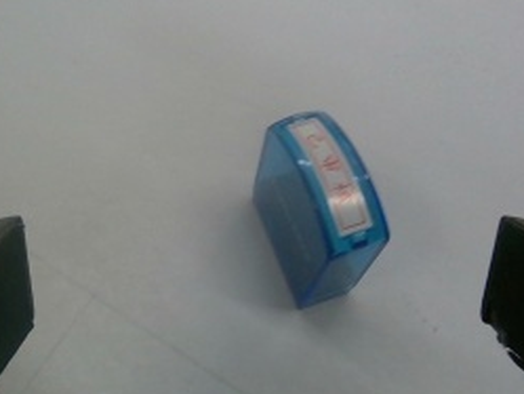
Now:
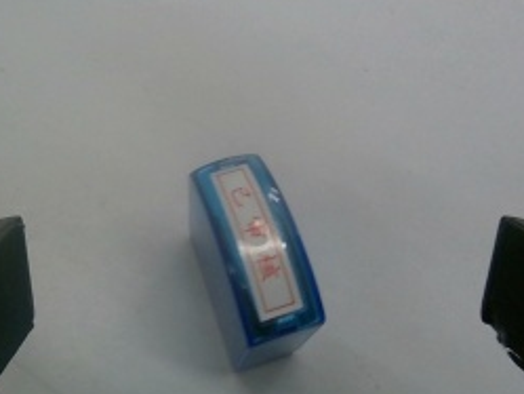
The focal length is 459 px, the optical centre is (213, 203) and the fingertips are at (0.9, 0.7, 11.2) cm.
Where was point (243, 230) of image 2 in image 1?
[320, 165]
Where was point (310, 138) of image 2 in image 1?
[351, 113]
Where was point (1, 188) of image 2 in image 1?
[79, 162]
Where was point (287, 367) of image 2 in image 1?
[344, 305]
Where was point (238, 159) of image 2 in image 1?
[308, 113]
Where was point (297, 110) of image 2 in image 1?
[338, 90]
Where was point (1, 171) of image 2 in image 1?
[78, 148]
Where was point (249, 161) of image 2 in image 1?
[318, 114]
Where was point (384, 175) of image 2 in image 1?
[419, 144]
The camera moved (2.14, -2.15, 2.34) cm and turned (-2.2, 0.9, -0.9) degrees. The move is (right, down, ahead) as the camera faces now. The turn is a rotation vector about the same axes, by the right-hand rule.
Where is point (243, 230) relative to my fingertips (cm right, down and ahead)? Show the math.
Same point in image 1: (320, 165)
Lens distortion: small
Corrected for the turn = (320, 165) rotated by (2.2, -0.9, 0.9) degrees = (314, 149)
Parallax in y = 149 - 230 = -81 px
Pixels from centre = 149 - 203 = -54 px
Depth = (focal length · move down - pixels from centre · move ahead) / parallax = (459 · (-2.15) - (-54) · 2.34) / (-81) = (-986.85 - (-126.36)) / (-81) = -860.49 / (-81) = 10.6 cm
Right of the camera = (x - centre x) · depth / focal length = (243 - 213) · 10.6 / 459 = 0.7 cm
Down from the camera = (y - centre y) · depth / focal length = (230 - 203) · 10.6 / 459 = 0.6 cm
Offset = (right, down, depth) - fingertips = (0.7, 0.6, 10.6) - (0.9, 0.7, 11.2) = (-0.2, -0.1, -0.6) cm
Would the fingertips close on that exact spot? yes
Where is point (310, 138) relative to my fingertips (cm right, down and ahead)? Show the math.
Same point in image 1: (351, 113)
Lens distortion: small
Corrected for the turn = (351, 113) rotated by (2.2, -0.9, 0.9) degrees = (346, 97)
Parallax in y = 97 - 138 = -41 px
Pixels from centre = 97 - 203 = -106 px
Depth = (focal length · move down - pixels from centre · move ahead) / parallax = (459 · (-2.15) - (-106) · 2.34) / (-41) = (-986.85 - (-248.04)) / (-41) = -738.81 / (-41) = 18.0 cm
Right of the camera = (x - centre x) · depth / focal length = (310 - 213) · 18.0 / 459 = 3.8 cm
Down from the camera = (y - centre y) · depth / focal length = (138 - 203) · 18.0 / 459 = -2.5 cm
Offset = (right, down, depth) - fingertips = (3.8, -2.5, 18.0) - (0.9, 0.7, 11.2) = (2.9, -3.2, 6.8) cm
Would the fingertips close on that exact spot? no
